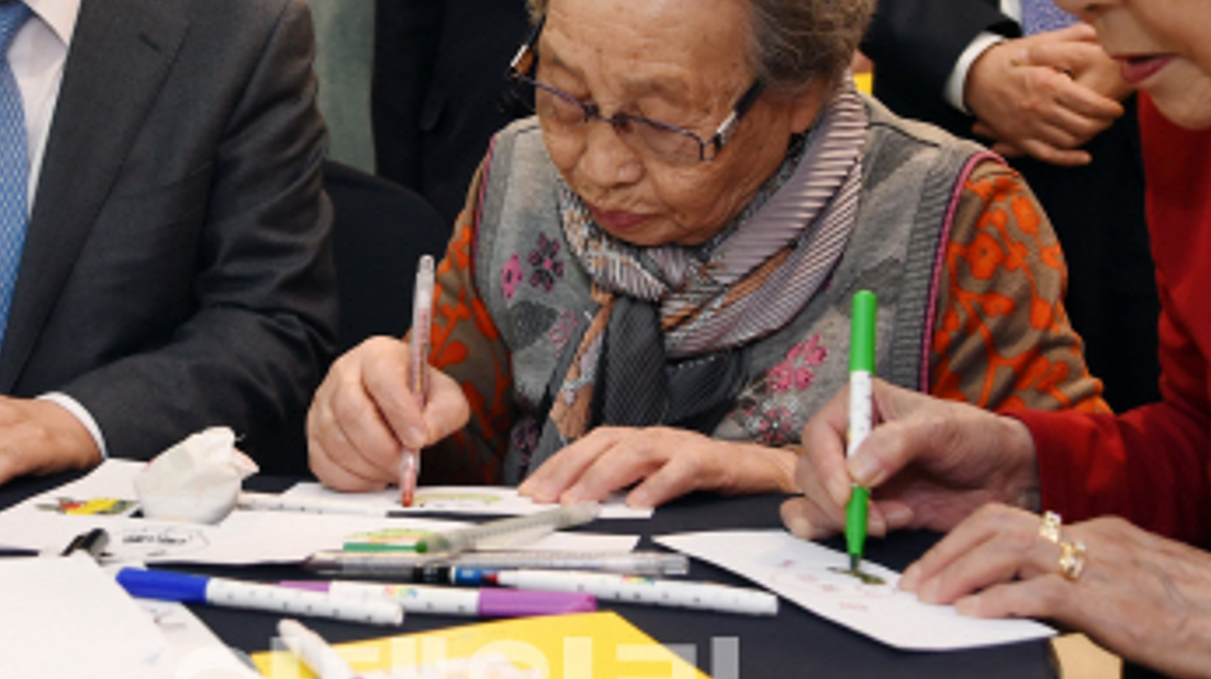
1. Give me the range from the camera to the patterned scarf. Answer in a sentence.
That's 52.1 inches.
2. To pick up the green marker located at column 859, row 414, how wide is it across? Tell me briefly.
Around 0.4 inches, I'd say.
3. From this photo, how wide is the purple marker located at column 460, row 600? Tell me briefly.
Something like 0.5 inches.
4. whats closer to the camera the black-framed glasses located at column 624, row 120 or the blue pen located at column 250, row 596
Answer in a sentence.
The blue pen is closer.
